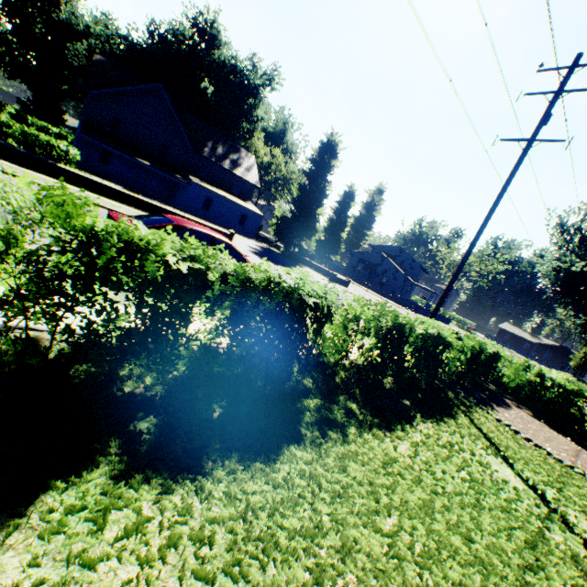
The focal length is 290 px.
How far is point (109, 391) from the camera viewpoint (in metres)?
3.23

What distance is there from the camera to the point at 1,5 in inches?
2073

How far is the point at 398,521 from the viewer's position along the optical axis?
333 centimetres

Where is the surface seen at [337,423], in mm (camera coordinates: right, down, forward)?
(705, 2055, 4648)

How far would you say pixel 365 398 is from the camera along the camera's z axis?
6.11 m

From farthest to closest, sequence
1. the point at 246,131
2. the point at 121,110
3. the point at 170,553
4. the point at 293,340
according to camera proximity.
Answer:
the point at 246,131, the point at 121,110, the point at 293,340, the point at 170,553

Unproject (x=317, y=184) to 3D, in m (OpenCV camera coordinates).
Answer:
(2.78, -12.42, 33.53)

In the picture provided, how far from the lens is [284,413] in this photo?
4273 mm

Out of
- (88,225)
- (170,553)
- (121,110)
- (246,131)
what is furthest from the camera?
(246,131)

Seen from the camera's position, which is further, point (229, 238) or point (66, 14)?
point (66, 14)

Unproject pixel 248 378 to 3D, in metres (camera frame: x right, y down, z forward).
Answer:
(-0.73, 1.36, 4.72)

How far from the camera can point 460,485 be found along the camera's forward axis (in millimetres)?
4555

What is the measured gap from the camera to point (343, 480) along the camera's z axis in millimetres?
3543

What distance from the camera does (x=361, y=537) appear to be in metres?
2.87

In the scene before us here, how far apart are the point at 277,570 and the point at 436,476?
10.4 feet

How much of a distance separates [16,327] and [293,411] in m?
3.67

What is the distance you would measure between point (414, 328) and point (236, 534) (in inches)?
243

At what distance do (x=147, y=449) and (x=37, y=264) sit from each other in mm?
1927

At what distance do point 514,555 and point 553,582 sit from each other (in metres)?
0.40

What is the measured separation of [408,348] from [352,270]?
1817 inches

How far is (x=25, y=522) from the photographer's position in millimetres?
1918

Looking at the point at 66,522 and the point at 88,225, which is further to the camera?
the point at 88,225
